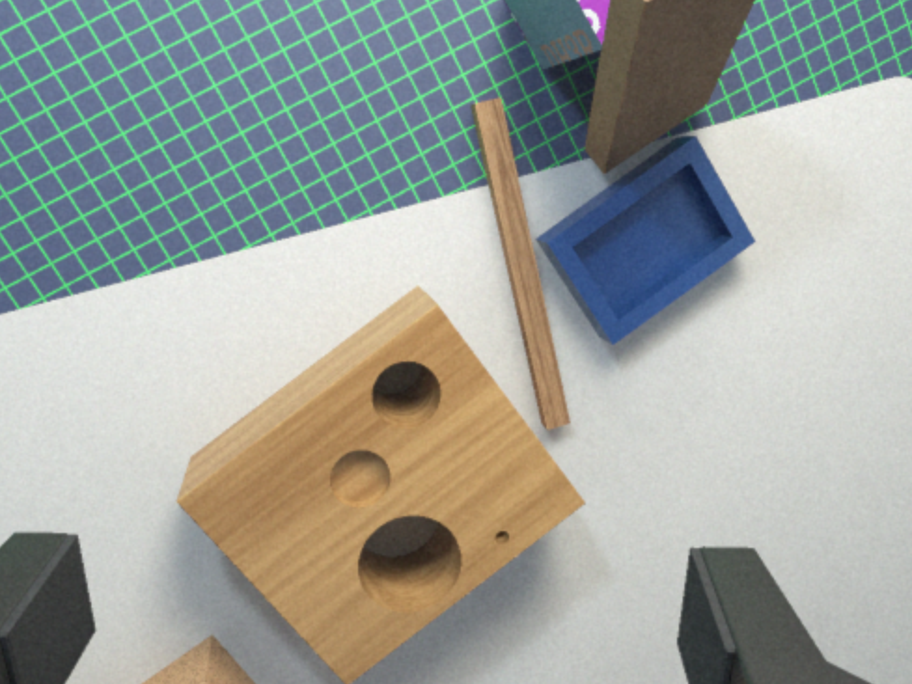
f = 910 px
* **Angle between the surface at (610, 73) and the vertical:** 0 deg
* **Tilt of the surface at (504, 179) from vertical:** 89 deg
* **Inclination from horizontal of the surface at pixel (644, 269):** 0 deg
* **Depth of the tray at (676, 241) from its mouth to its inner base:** 0.01 meters
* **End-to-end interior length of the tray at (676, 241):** 0.06 meters
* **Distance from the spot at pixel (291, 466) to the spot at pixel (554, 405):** 0.12 meters
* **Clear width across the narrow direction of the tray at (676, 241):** 0.04 meters
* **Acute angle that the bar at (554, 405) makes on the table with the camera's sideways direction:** 77 deg
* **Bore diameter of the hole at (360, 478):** 0.02 meters
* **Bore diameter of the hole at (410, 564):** 0.04 meters
